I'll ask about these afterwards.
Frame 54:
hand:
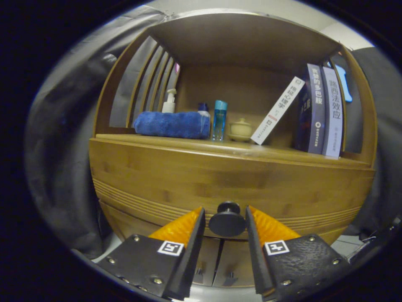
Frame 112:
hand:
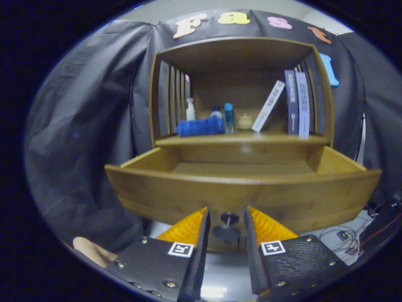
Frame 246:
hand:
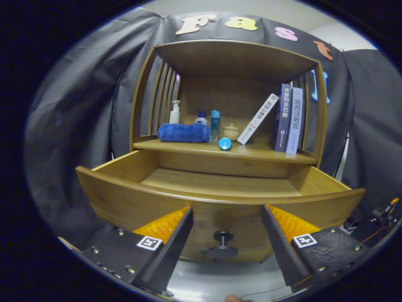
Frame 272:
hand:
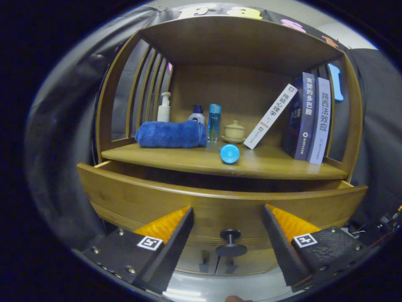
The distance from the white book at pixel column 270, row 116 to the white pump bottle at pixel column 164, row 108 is 341 mm.
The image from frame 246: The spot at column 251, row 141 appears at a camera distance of 627 mm.
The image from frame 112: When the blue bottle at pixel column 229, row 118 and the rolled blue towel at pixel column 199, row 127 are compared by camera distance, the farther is the blue bottle.
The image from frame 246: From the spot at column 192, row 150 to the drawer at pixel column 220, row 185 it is 151 mm.
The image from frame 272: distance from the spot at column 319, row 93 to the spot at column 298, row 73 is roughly 291 mm
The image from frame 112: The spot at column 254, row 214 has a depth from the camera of 112 mm.
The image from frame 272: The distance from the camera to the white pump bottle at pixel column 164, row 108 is 443 mm.
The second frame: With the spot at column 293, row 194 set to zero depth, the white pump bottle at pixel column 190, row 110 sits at 495 mm.
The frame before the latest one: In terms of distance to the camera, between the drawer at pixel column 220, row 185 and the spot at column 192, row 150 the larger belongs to the drawer at pixel column 220, row 185.
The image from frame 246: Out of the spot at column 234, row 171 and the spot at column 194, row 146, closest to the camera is the spot at column 194, row 146.
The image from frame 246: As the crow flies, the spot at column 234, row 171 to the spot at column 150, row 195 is 349 mm.
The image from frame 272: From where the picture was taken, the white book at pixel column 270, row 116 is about 322 mm away.
